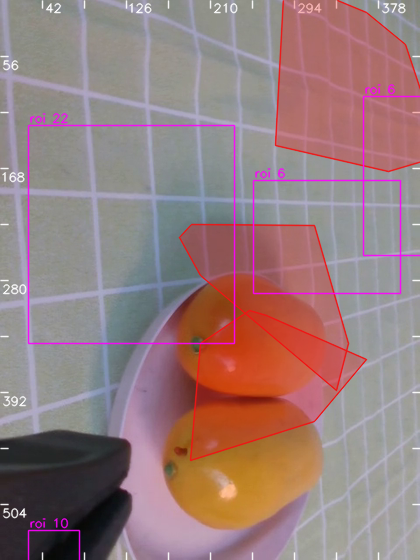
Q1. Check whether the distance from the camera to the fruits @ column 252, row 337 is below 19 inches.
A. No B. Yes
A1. B.

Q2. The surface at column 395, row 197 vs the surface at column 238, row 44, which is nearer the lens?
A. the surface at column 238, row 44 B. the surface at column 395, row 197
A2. A.

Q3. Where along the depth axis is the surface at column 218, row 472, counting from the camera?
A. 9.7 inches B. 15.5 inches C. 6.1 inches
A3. A.

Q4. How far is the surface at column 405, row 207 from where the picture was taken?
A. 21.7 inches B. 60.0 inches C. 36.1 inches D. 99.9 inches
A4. A.

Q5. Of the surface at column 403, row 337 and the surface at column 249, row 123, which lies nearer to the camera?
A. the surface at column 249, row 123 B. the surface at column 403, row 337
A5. A.

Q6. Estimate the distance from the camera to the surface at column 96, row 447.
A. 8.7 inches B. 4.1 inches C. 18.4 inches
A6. B.

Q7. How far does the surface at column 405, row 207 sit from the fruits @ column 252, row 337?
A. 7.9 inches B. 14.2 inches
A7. B.

